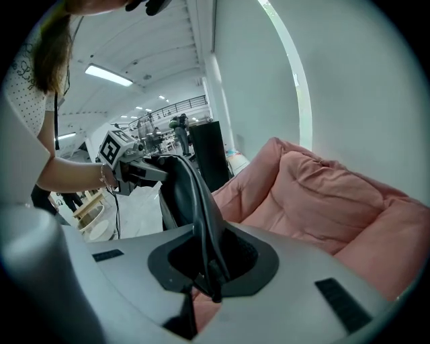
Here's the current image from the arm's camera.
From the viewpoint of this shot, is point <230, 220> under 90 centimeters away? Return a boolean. True
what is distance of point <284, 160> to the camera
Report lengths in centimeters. It's about 36.5 centimeters away.
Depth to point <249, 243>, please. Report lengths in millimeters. I'd say 66 millimeters.
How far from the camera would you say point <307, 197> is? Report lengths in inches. It's 9.0 inches away.
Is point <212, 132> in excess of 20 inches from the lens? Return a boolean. True
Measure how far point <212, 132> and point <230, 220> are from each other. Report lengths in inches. Best guess: 41.8 inches.
